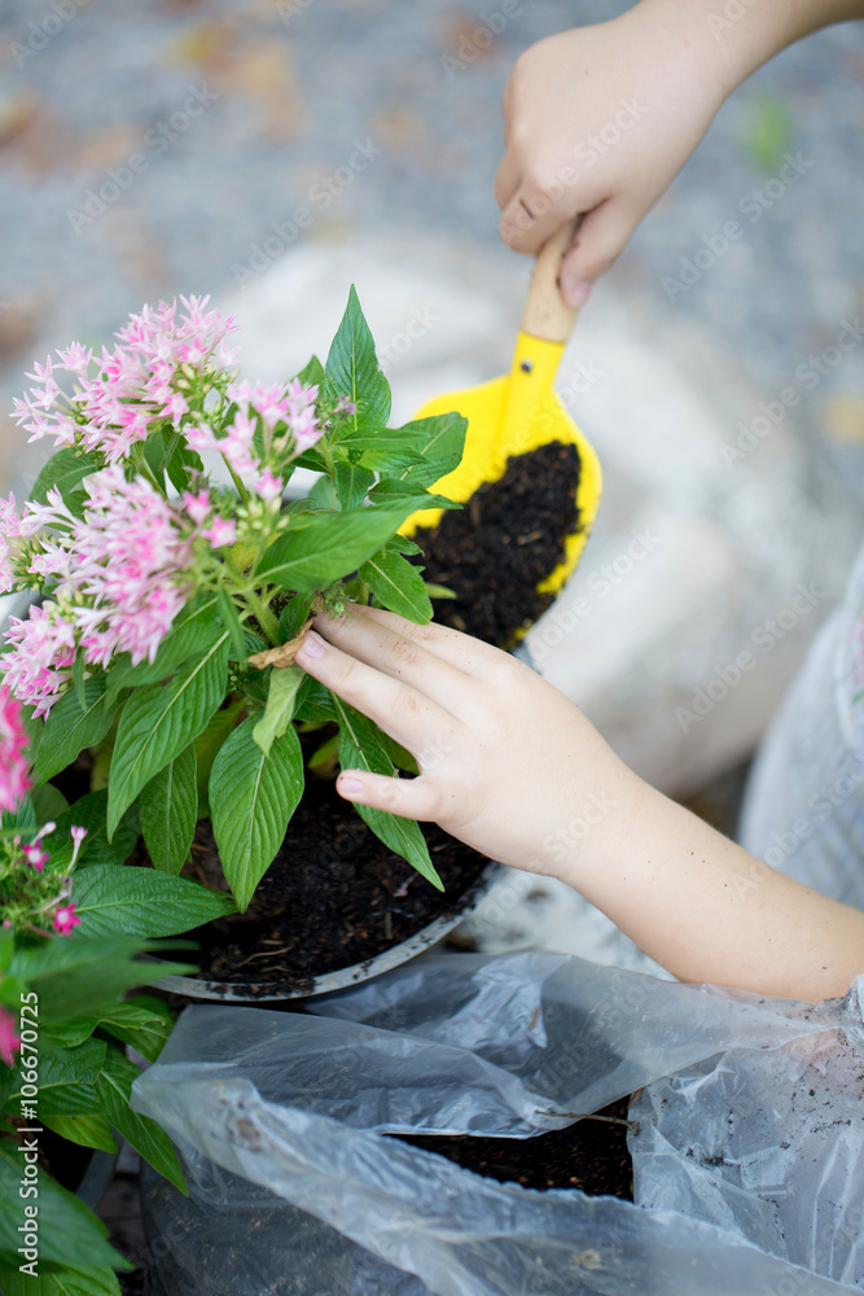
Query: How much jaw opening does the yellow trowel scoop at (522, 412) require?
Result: 80 millimeters.
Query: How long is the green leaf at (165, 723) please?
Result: 80 millimeters.
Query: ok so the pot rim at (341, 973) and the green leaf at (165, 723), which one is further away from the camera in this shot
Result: The pot rim.
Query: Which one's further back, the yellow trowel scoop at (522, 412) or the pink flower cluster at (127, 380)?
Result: The yellow trowel scoop.
